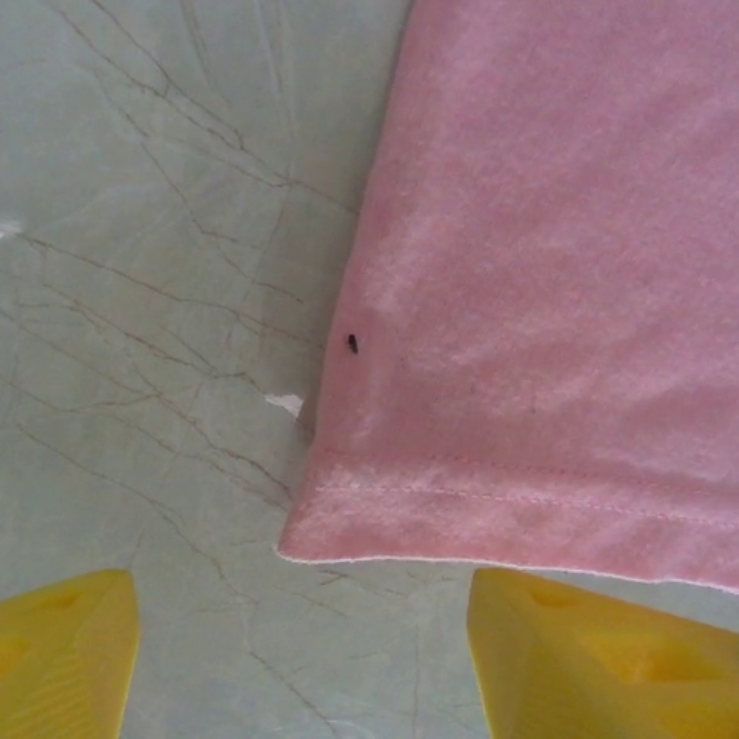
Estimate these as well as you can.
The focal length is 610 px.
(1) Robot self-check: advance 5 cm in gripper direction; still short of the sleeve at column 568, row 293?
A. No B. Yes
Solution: A
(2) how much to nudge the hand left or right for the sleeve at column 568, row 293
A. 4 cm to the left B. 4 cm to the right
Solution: B
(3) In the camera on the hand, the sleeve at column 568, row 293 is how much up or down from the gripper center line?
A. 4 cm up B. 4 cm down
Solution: A
